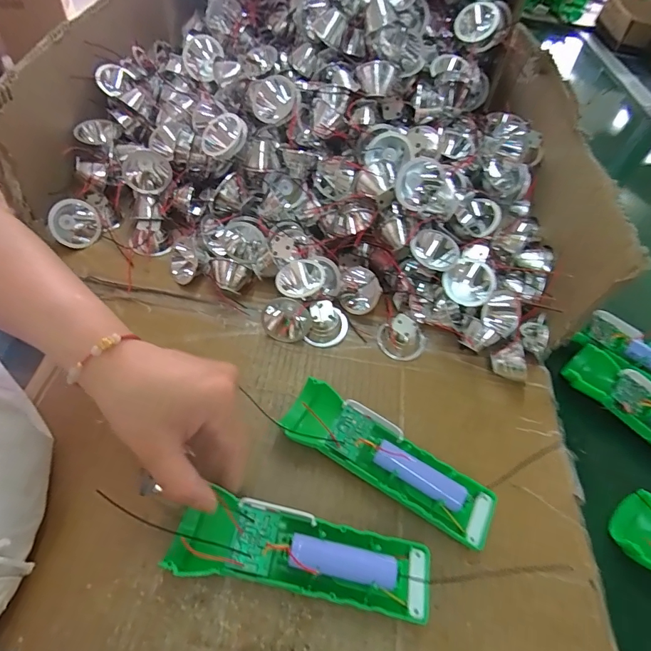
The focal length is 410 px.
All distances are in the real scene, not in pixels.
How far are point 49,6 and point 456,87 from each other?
4.947 feet

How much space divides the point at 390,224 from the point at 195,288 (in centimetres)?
18.9

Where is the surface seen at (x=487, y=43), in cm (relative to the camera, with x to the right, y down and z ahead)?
(16.6, -28.8, 41.5)

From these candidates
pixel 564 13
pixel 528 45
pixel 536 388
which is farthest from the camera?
pixel 564 13

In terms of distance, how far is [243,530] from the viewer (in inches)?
9.84

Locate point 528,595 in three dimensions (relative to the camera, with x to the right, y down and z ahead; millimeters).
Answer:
(130, 173, 259)

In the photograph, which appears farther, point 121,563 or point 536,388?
point 536,388

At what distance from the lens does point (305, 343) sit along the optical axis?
1.213 feet

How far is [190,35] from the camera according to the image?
1.402 feet

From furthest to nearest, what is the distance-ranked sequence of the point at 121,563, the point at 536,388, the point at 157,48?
the point at 157,48 > the point at 536,388 > the point at 121,563

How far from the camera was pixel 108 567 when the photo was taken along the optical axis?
0.831 ft

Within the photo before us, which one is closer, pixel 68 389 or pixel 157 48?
pixel 68 389

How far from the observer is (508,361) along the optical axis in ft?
1.14

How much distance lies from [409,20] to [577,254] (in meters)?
0.27

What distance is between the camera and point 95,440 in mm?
298

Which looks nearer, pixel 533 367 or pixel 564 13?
pixel 533 367

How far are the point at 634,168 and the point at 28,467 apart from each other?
1018 millimetres

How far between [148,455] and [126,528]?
0.236 ft

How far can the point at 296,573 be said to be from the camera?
24.2 cm

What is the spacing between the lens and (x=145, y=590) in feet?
0.81

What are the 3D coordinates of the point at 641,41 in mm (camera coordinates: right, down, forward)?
(630, -566, 809)

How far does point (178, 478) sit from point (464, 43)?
1.604 feet

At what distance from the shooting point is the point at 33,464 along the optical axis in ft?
0.82
